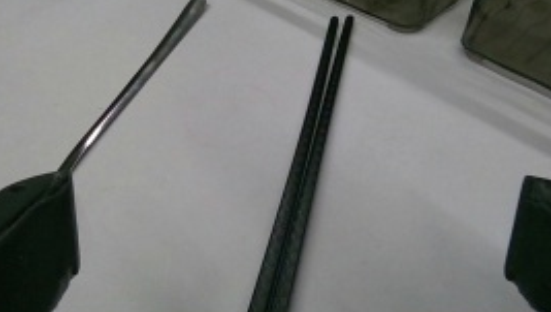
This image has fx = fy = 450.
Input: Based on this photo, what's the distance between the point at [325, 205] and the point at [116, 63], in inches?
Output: Around 5.2in.
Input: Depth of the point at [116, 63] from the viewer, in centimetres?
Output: Roughly 22.1cm from the viewpoint.
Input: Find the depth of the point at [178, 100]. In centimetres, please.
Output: About 20.0cm from the camera.
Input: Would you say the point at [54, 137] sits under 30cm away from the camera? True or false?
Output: true
